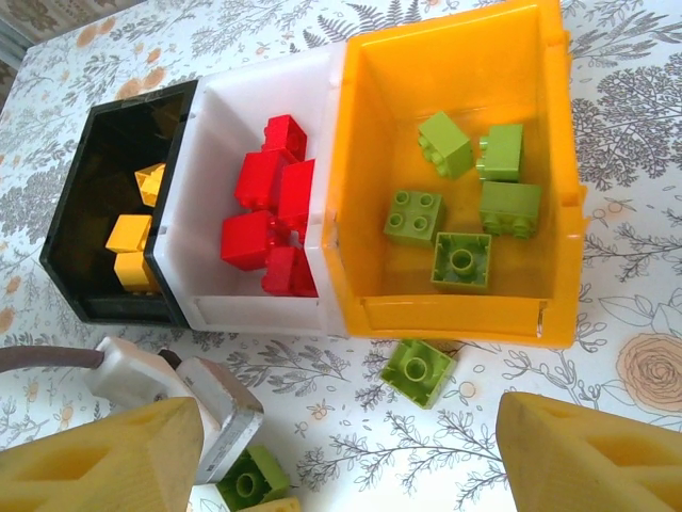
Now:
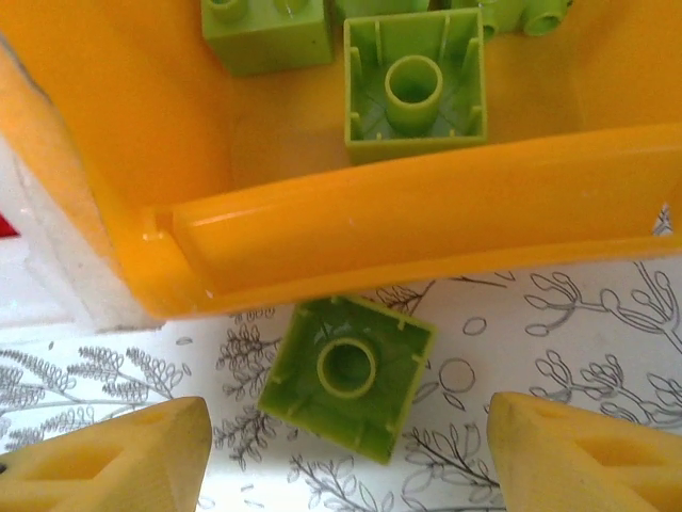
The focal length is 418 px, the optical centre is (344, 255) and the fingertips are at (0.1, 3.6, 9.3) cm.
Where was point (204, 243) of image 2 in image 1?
[373, 311]
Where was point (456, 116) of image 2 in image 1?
[476, 274]
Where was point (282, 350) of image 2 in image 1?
[392, 358]
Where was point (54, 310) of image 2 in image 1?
[315, 325]
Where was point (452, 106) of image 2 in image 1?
[476, 269]
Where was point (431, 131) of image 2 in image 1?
[465, 280]
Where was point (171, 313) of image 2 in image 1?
[354, 333]
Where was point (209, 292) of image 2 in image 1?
[370, 328]
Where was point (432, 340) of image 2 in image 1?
[452, 366]
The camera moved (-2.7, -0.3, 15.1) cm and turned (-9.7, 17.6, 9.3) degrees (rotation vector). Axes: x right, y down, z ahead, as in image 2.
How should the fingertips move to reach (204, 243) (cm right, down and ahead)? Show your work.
Match in image 1: (373, 311)
Lens distortion: too large to triangulate
Depth by eye ≈ 7.4 cm
Right of the camera = (x − centre x) × depth ÷ focal length = (204 − 344) × 7.4 ÷ 418 = -2.5 cm
Down from the camera = (y − centre y) × depth ÷ focal length = (243 − 255) × 7.4 ÷ 418 = -0.2 cm
Offset = (right, down, depth) − fingertips = (-2.5, -0.2, 7.4) − (0.1, 3.6, 9.3) = (-2.6, -3.8, -1.9) cm
Between the fingers? no
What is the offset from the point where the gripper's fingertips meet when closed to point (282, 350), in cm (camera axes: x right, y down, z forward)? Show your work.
Match in image 1: (392, 358)
Lens distortion: small
Corrected for the turn = (392, 358) rotated by (9.7, -17.6, -9.3) degrees = (273, 287)
Parallax in y = 287 − 350 = -63 px
Pixels from centre = 287 − 255 = 32 px
Depth = (focal length × move down − pixels from centre × move ahead) ÷ parallax = (418 × (-0.3) − 32 × 15.1) ÷ (-63) = (-125.4 − 483.2) ÷ (-63) = -608.6 ÷ (-63) = 9.7 cm
Right of the camera = (x − centre x) × depth ÷ focal length = (282 − 344) × 9.7 ÷ 418 = -1.4 cm
Down from the camera = (y − centre y) × depth ÷ focal length = (350 − 255) × 9.7 ÷ 418 = 2.2 cm
Offset = (right, down, depth) − fingertips = (-1.4, 2.2, 9.7) − (0.1, 3.6, 9.3) = (-1.5, -1.4, 0.4) cm
Between the fingers? maybe
